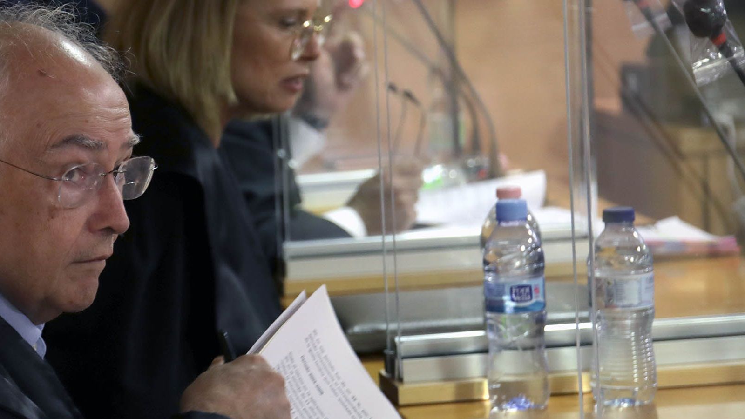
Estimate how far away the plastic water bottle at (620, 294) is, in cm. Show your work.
Edges: (625, 206), (623, 406)
Real span parallel to the image plane ≈ 16.2 cm
Apparent span = √((625 − 623)² + (406 − 206)²) = 200 px
Focal length ≈ 4710 px
Depth = focal length × real span / apparent span = 4710 × 16.2 / 200 = 381.5 cm
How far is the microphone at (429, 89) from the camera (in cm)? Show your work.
Edges: (416, 0), (444, 177)
Real span parallel to the image plane ≈ 19.0 cm
Apparent span = √((444 − 416)² + (177 − 0)²) = 179 px
Depth = focal length × real span / apparent span = 4710 × 19.0 / 179 = 499.9 cm
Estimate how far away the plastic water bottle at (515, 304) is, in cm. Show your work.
Edges: (511, 198), (518, 411)
Real span parallel to the image plane ≈ 18.6 cm
Apparent span = √((518 − 511)² + (411 − 198)²) = 213 px
Depth = focal length × real span / apparent span = 4710 × 18.6 / 213 = 411.3 cm
